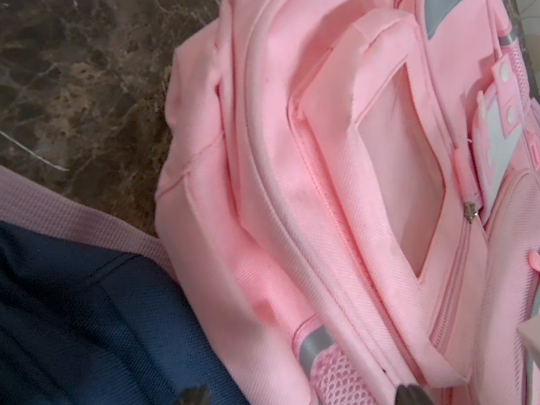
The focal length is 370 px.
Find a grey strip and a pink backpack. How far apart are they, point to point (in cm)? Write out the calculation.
Grey strip: at (318, 340), depth ≈ 13.2 cm
Pink backpack: at (369, 232), depth ≈ 14.1 cm
Gap in the image plane ≈ 4.0 cm
Depth gap = 14.1 − 13.2 = 0.9 cm
Total distance = √(gap in the image plane² + depth gap²) = √(4.0² + 0.9²) = 4.1 cm
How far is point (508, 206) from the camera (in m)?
0.272
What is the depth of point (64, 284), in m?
0.111
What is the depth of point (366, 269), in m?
0.144
